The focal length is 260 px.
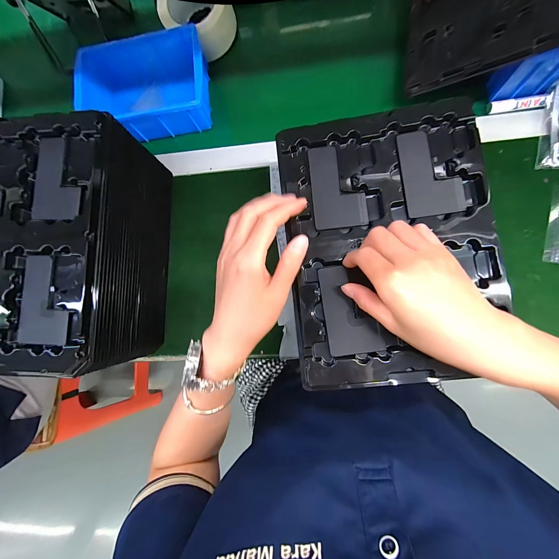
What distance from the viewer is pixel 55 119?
0.959 feet

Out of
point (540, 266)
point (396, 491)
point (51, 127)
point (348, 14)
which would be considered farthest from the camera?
point (348, 14)

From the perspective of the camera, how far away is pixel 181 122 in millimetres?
417

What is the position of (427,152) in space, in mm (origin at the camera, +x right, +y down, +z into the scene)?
(161, -138, 275)

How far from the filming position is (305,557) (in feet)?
0.56

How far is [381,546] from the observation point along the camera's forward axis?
16.5 cm

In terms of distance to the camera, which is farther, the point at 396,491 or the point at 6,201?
the point at 6,201

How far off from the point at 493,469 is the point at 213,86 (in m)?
0.62

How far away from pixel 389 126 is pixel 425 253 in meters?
0.16

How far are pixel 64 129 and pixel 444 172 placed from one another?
1.406ft

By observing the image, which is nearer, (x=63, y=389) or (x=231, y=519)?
(x=231, y=519)

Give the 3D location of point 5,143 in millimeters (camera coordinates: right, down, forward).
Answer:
(-317, -158, 307)

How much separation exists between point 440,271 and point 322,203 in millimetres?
144

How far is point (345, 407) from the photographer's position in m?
0.31

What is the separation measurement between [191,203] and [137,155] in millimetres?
112

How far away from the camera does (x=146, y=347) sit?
374mm

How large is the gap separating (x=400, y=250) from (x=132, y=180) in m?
0.34

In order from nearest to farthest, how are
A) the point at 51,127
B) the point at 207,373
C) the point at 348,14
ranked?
the point at 207,373, the point at 51,127, the point at 348,14

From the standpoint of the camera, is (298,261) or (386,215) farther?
(386,215)

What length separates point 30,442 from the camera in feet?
2.18

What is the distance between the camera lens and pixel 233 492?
236 mm

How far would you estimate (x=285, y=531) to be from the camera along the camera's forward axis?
185mm

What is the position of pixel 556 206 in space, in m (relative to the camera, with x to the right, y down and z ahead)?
(0.383, -0.101, 0.348)
